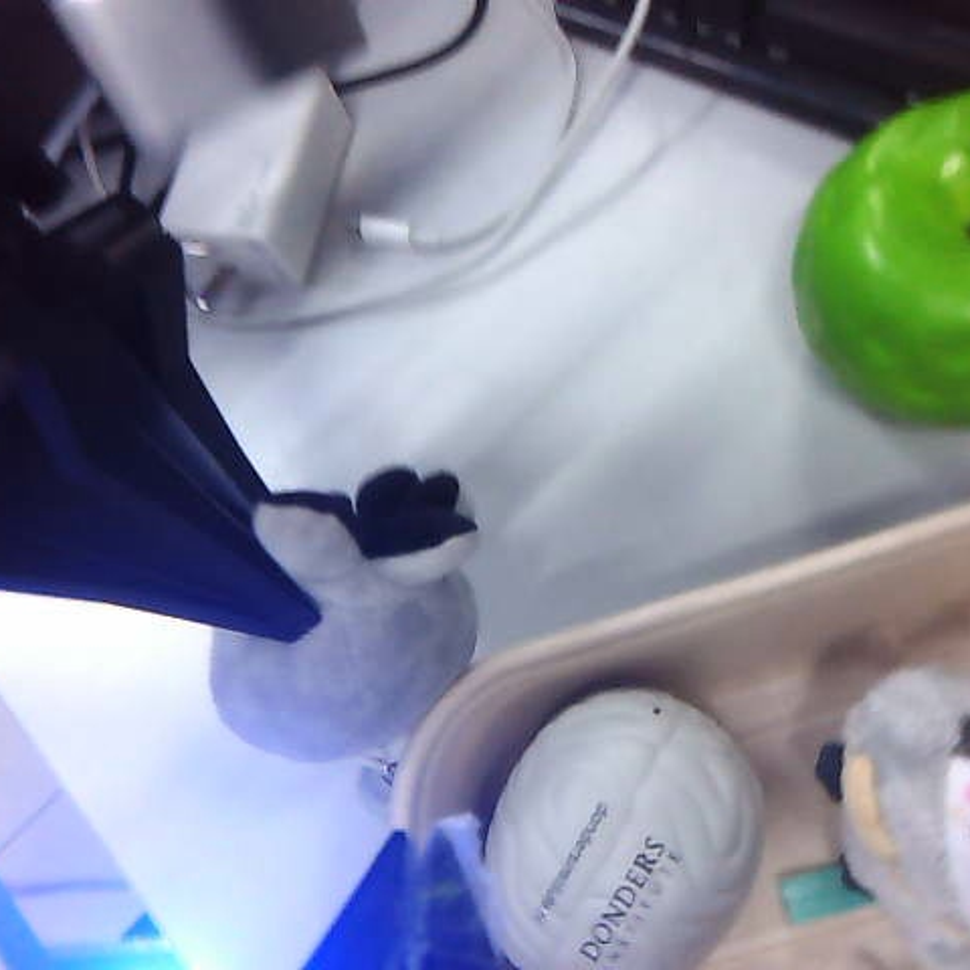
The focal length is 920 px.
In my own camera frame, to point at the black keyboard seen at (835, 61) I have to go up.
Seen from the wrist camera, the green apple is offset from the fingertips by 11cm to the right.
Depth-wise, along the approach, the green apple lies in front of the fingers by 14cm.
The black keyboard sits 28cm from the camera.
